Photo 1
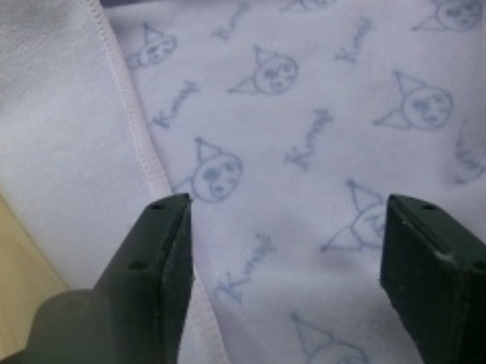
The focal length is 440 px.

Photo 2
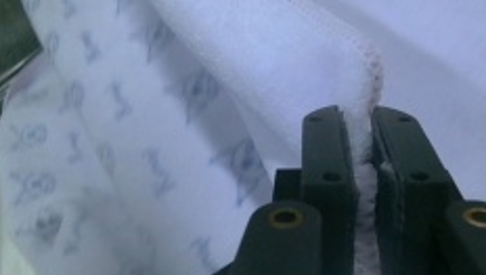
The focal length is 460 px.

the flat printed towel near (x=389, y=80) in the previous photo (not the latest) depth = 0.17 meters
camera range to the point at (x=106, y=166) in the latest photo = 0.23 meters
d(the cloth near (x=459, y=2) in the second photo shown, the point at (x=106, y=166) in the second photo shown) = 0.18 meters
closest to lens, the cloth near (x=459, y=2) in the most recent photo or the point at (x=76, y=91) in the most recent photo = The cloth near (x=459, y=2) in the most recent photo
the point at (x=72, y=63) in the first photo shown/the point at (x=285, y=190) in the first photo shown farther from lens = The point at (x=72, y=63) in the first photo shown
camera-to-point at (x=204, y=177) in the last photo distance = 0.20 meters
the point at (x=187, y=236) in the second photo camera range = 0.19 meters
